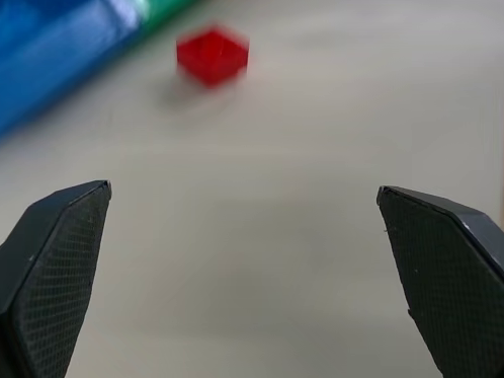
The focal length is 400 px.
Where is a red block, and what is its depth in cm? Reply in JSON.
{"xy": [213, 54], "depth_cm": 24.3}
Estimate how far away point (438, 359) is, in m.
0.07
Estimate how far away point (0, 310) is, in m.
0.06
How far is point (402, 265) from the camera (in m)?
0.09
